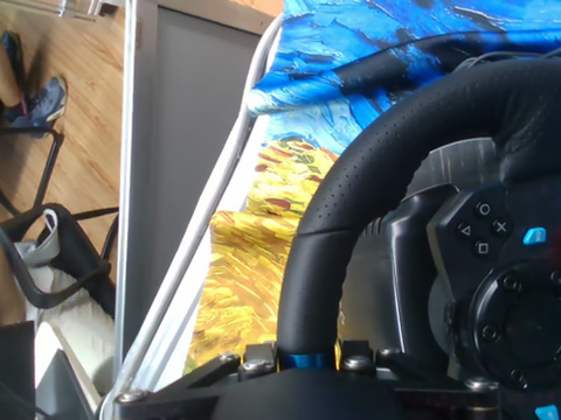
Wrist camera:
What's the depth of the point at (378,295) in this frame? 14.0 in
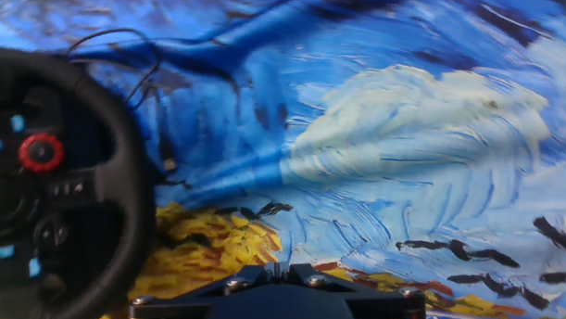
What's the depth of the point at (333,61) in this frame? 16.5 in
